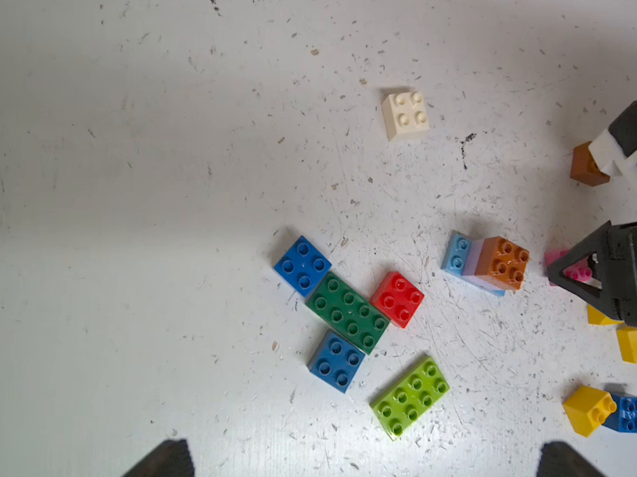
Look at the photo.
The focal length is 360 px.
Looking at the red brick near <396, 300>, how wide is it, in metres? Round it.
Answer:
0.04 metres.
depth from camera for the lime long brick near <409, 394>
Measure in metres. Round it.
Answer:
0.29 metres.
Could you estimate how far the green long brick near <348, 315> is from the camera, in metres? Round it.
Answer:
0.28 metres.
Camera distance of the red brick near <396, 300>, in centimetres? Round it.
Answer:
28 centimetres.
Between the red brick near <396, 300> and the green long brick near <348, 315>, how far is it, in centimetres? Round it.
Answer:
4 centimetres.
